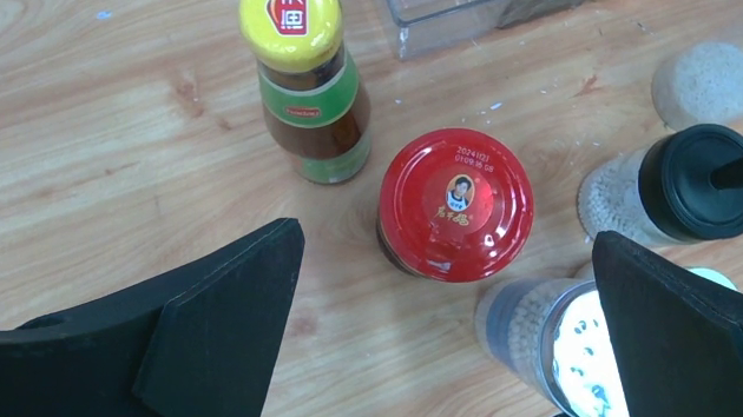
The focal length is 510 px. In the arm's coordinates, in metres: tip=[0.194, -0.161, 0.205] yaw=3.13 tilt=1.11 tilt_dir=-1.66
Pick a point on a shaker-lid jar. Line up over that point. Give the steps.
Shaker-lid jar: pixel (564, 341)
Going straight down, the gripper lands at: (424, 253)
Offset right in the image ≈ 0.053 m
Offset up in the image ≈ -0.033 m
Image right, in the arm's axes = (cos(yaw), sin(yaw)) = (cos(3.13), sin(3.13)) = (-1.000, 0.012)
Image up, in the arm's axes = (-sin(yaw), cos(yaw)) = (-0.012, -1.000)
Move = offset right * image right + offset up * image up = 0.053 * (-1.000, 0.012) + (-0.033) * (-0.012, -1.000) = (-0.053, 0.034) m
Goal = tip + move = (0.194, -0.161) + (-0.053, 0.034) = (0.141, -0.127) m
Distance to move = sqrt((-0.053)^2 + 0.034^2) = 0.063 m
Already lined up (within 0.02 m)? 0.063 >= 0.02, so no
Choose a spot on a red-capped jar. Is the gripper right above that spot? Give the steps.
Red-capped jar: pixel (457, 196)
Going straight down, the gripper lands at: (424, 253)
Offset right in the image ≈ 0.013 m
Offset up in the image ≈ 0.024 m
Image right, in the arm's axes = (cos(yaw), sin(yaw)) = (cos(3.13), sin(3.13)) = (-1.000, 0.012)
Image up, in the arm's axes = (-sin(yaw), cos(yaw)) = (-0.012, -1.000)
Move = offset right * image right + offset up * image up = 0.013 * (-1.000, 0.012) + 0.024 * (-0.012, -1.000) = (-0.013, -0.024) m
Goal = tip + move = (0.194, -0.161) + (-0.013, -0.024) = (0.181, -0.185) m
Distance to move = sqrt((-0.013)^2 + (-0.024)^2) = 0.027 m
Lined up (within 0.02 m)? 0.027 >= 0.02, so no
